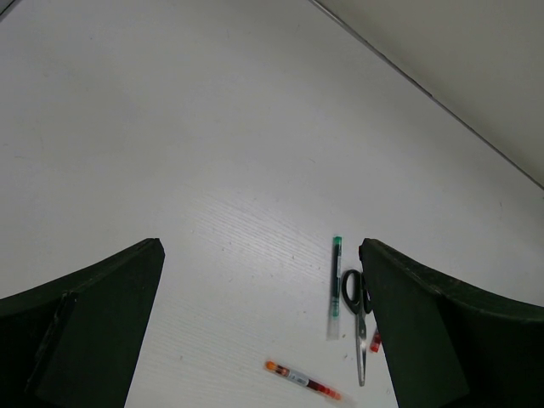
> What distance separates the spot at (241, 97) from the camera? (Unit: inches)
~18.2 inches
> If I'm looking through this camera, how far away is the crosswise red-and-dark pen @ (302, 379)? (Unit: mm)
~412 millimetres
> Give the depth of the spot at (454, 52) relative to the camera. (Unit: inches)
~23.2 inches
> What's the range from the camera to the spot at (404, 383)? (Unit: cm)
~10.5 centimetres
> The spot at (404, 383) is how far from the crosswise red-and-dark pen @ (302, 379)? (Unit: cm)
~34.5 centimetres
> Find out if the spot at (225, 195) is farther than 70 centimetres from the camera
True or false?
False
